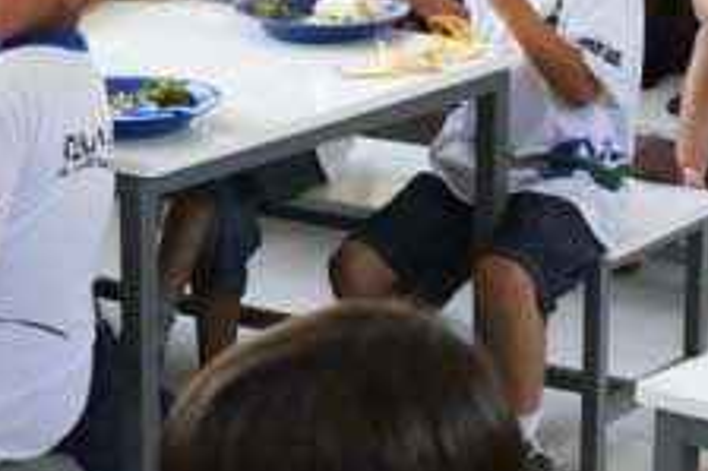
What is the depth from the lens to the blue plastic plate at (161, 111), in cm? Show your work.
Opposite edges: (107, 97), (217, 97)
True size across the view ≈ 15.8 cm
Size in pixels = 217 − 107 = 110 px
Focal length ≈ 3160 px
Depth = focal length × true size / size in pixels = 3160 × 15.8 / 110 = 453.9 cm
